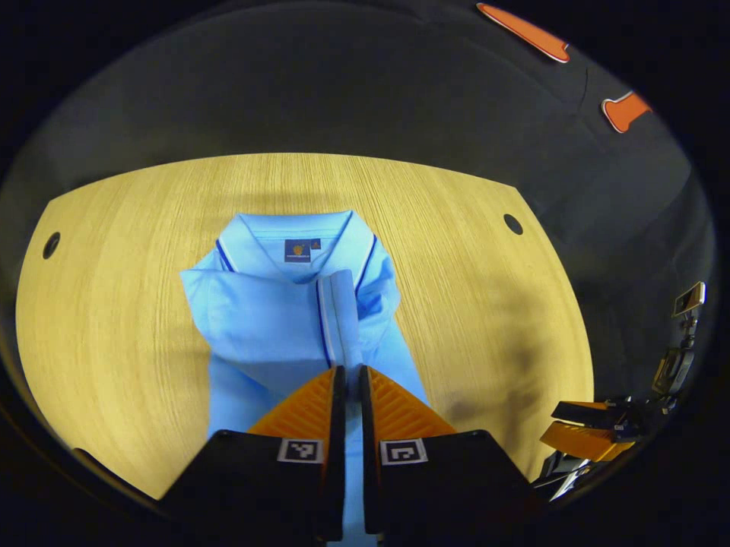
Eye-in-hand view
The light blue polo shirt at pixel (293, 319) vs the point at (367, 442): is the first one nearer the camera?
1: No
2: Yes
1: No
Does the camera see the point at (180, 389) from a shorter distance than the point at (223, 173)?
1: No
2: Yes
2: Yes
The collar at pixel (296, 240) is how far from the camera?
1: 16.4 cm
2: 27.1 cm
2: 27.1 cm
